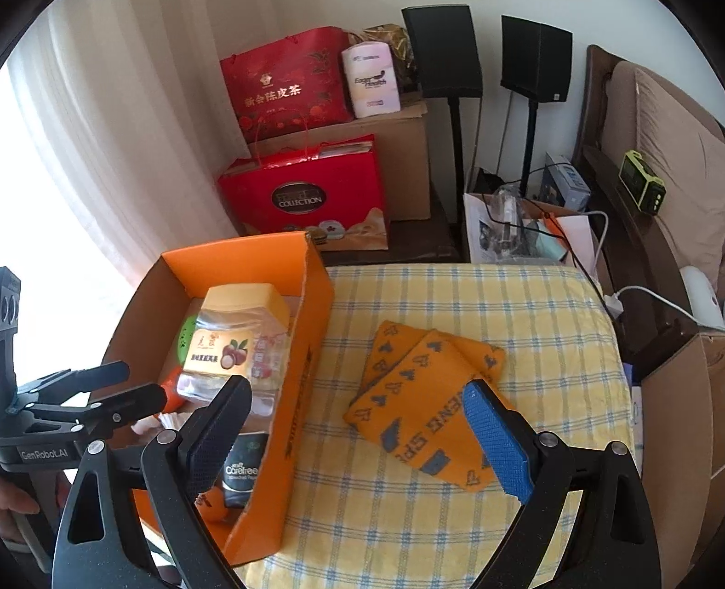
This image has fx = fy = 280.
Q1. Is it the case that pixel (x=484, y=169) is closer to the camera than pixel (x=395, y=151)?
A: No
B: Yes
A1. A

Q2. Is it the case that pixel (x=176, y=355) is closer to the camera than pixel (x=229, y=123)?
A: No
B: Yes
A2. B

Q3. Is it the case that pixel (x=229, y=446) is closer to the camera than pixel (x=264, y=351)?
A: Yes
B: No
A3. A

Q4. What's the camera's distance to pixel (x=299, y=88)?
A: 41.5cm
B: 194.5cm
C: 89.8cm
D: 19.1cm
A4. A

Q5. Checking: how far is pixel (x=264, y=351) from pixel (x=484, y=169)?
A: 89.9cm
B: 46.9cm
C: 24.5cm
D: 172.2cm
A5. A

